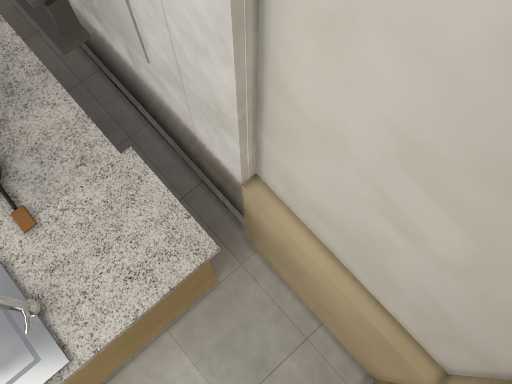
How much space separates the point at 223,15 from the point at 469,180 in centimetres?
65.5

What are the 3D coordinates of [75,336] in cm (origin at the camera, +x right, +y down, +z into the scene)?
(-75.4, 60.4, 189.1)

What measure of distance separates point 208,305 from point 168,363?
40.2 centimetres

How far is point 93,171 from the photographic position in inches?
84.51

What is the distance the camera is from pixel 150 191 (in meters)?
2.11

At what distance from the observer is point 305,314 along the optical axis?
9.094 feet

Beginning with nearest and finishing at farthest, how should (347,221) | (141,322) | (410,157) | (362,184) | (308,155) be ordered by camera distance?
(410,157) < (362,184) < (308,155) < (347,221) < (141,322)

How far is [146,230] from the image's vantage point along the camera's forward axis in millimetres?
2050

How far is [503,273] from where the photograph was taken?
39.66 inches

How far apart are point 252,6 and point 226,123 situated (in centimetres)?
59.0

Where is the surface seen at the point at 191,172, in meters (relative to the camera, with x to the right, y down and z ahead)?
(-0.440, -0.133, 3.088)

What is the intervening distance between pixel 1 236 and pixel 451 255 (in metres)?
1.87

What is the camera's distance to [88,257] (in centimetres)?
200.6

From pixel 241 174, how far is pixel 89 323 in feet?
2.95

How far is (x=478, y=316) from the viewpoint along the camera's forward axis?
4.080 feet

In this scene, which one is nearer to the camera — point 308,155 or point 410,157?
point 410,157

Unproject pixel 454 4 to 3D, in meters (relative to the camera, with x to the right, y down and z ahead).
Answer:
(0.286, -0.270, 0.651)

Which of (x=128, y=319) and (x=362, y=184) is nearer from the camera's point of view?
(x=362, y=184)

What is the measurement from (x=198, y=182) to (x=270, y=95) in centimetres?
176.2

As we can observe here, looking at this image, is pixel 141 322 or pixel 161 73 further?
pixel 141 322

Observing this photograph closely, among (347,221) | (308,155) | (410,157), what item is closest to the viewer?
(410,157)

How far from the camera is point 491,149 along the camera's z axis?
784mm

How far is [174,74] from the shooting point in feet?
5.67
